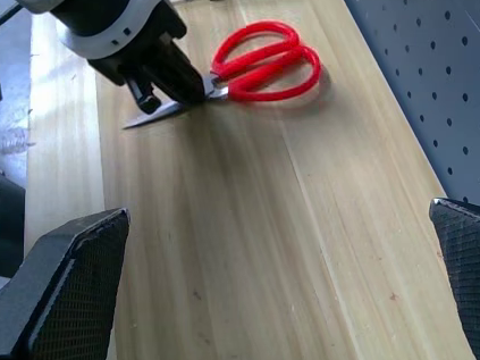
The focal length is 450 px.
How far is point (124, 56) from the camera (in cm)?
27.7
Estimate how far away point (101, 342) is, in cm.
8.3
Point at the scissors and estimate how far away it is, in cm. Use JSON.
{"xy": [237, 81], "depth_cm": 35.8}
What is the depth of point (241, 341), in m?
0.261
